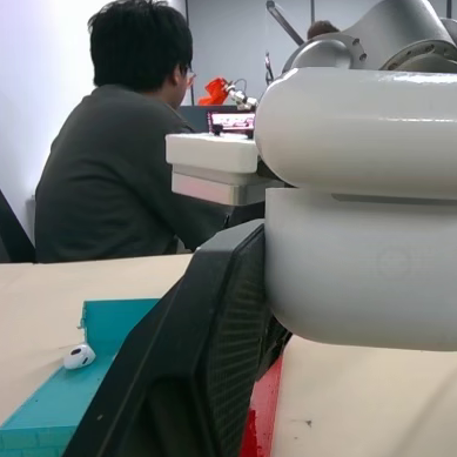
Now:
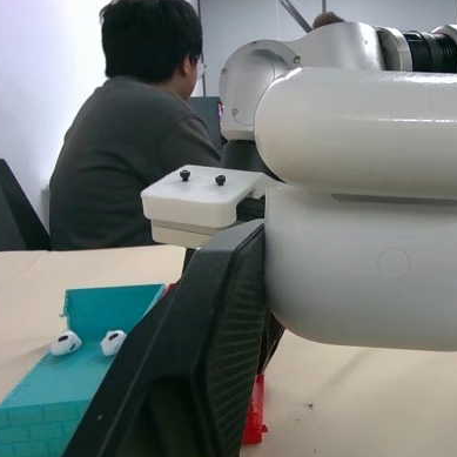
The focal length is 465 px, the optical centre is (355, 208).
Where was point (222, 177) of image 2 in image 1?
moved
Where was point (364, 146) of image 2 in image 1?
moved
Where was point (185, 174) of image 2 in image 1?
moved
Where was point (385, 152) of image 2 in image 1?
moved
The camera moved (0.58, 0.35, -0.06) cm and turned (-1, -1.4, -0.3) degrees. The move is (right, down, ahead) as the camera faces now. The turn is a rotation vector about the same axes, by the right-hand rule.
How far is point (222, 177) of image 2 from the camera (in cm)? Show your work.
Same point in image 1: it moved, so can't triangulate
Estimated depth ≈ 20.2 cm
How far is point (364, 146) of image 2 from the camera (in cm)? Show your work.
Same point in image 1: it moved, so can't triangulate
Estimated depth ≈ 7.4 cm
